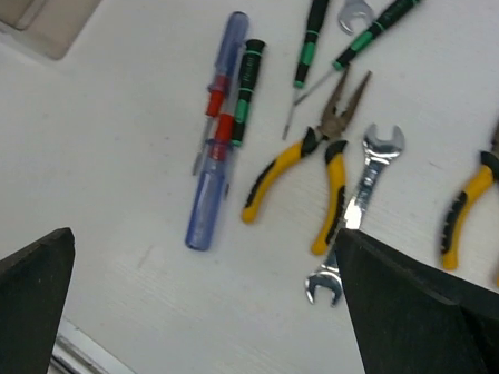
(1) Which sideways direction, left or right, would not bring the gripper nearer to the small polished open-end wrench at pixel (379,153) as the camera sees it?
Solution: left
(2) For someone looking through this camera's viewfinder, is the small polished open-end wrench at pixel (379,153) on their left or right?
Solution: right
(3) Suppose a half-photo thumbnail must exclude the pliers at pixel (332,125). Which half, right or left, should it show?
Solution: left
